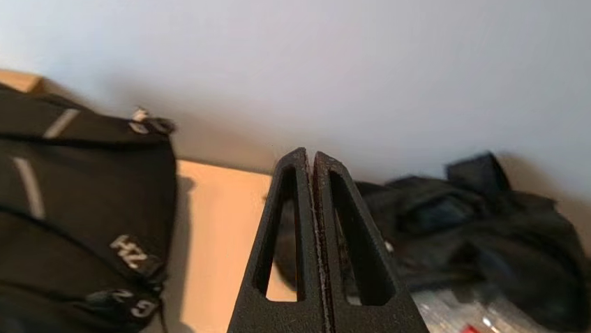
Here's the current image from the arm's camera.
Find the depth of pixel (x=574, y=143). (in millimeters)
675
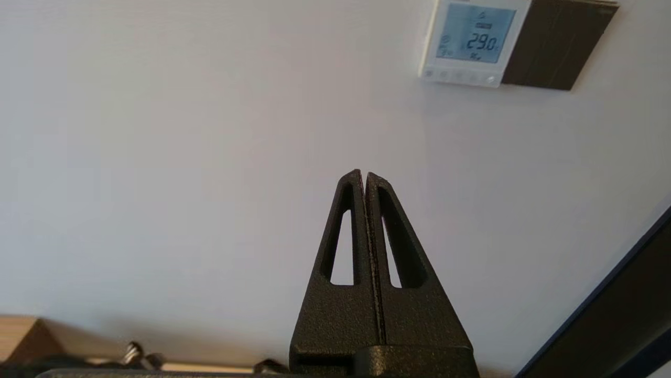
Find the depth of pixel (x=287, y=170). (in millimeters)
433
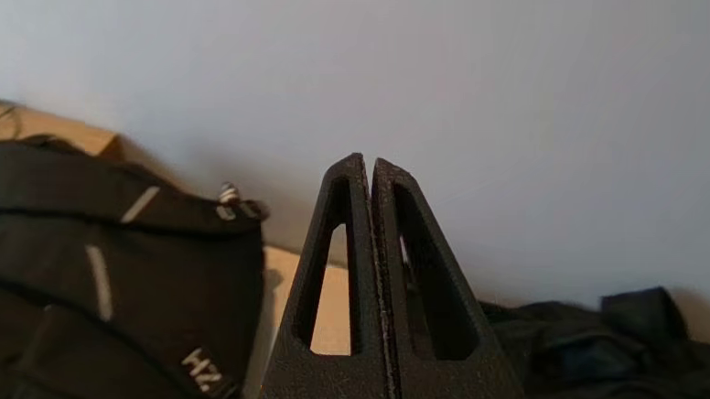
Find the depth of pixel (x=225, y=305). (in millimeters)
623
